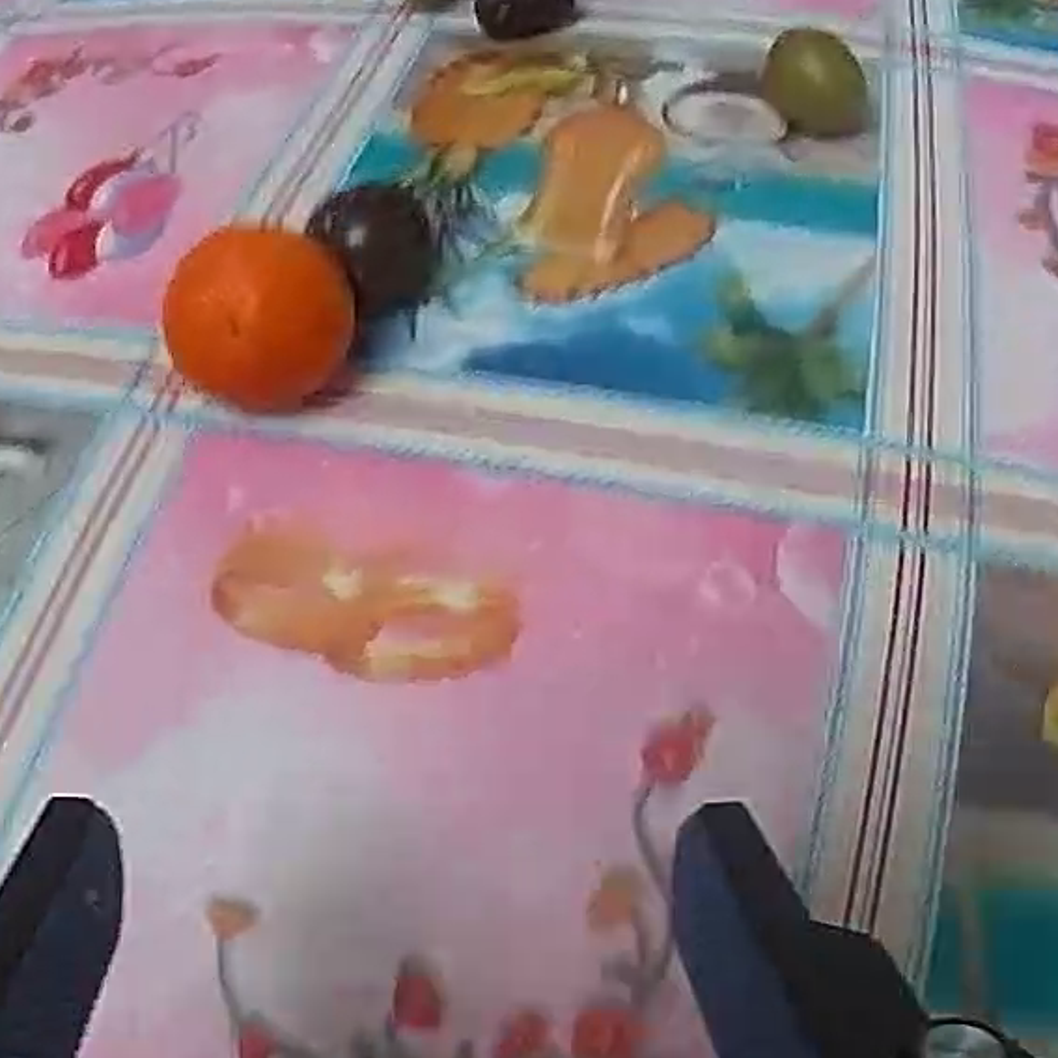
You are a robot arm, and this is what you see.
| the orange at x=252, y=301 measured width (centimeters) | 4 |
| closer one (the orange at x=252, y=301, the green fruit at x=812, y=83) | orange |
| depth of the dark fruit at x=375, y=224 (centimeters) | 22 |
